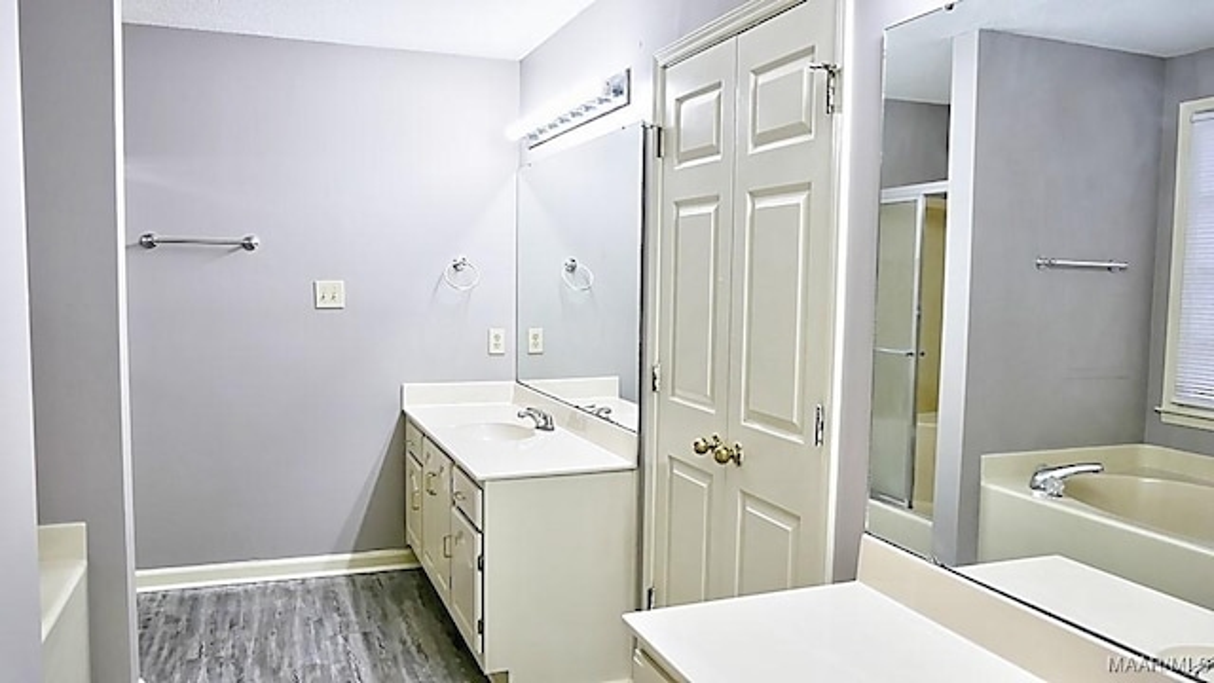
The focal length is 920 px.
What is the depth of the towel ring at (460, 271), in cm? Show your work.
Edges: (442, 273), (479, 273)
Real size ≈ 17.2 cm
Apparent size = 479 − 442 = 37 px
Depth = focal length × real size ÷ apparent size = 920 × 17.2 ÷ 37 = 427.7 cm
